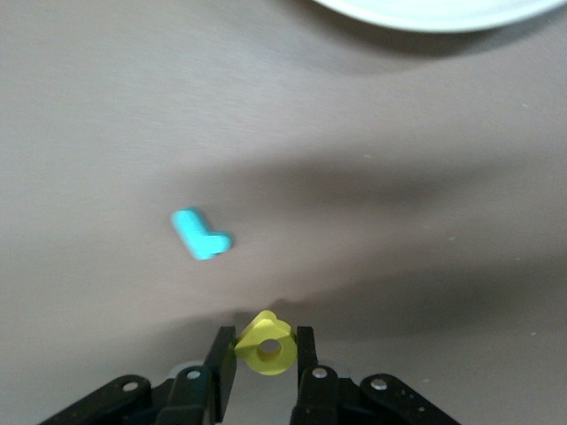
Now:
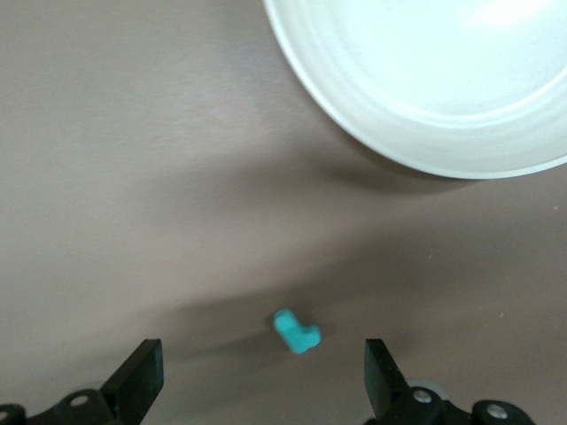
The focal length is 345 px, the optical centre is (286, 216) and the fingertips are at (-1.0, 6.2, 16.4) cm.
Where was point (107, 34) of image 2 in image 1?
out of view
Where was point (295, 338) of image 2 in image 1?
[197, 240]
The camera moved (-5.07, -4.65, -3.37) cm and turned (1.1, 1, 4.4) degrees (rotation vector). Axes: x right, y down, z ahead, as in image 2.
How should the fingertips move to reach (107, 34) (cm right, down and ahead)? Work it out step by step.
Match in image 1: out of view, so can't triangulate
Estimated depth ≈ 16.0 cm
Right of the camera = (x - centre x) · depth / focal length = (107 - 286) · 16.0 / 345 = -8.3 cm
Down from the camera = (y - centre y) · depth / focal length = (34 - 216) · 16.0 / 345 = -8.4 cm
Offset = (right, down, depth) - fingertips = (-8.3, -8.4, 16.0) - (-1.0, 6.2, 16.4) = (-7.3, -14.6, -0.4) cm
Between the fingers? no
